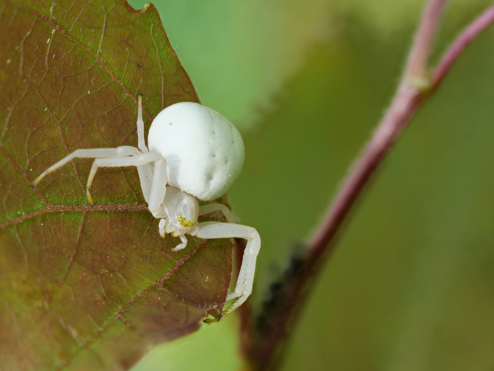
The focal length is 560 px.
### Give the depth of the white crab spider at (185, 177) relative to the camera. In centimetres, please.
4.3 cm

